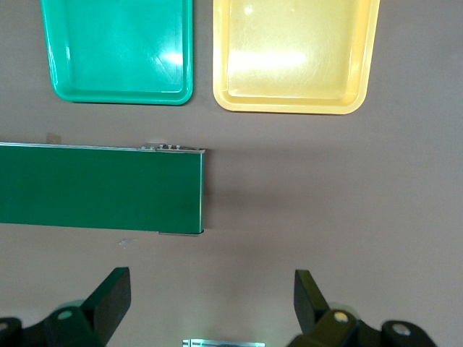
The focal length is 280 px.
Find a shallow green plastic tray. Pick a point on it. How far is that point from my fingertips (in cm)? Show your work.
Where the fingertips would meet: at (214, 276), depth ≈ 16.4 cm
Shallow green plastic tray: at (116, 50), depth ≈ 49.8 cm
Ahead = object depth − fingertip depth = 49.8 − 16.4 = 33.4 cm
Right of the fingertips ≈ -19.8 cm
Down from the fingertips ≈ -28.2 cm
Distance = √(ahead² + right² + down²) = √(33.4² + (-19.8)² + (-28.2)²) = 48.0 cm
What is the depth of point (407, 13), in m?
0.466
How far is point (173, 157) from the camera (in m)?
0.477
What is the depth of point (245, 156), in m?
0.543
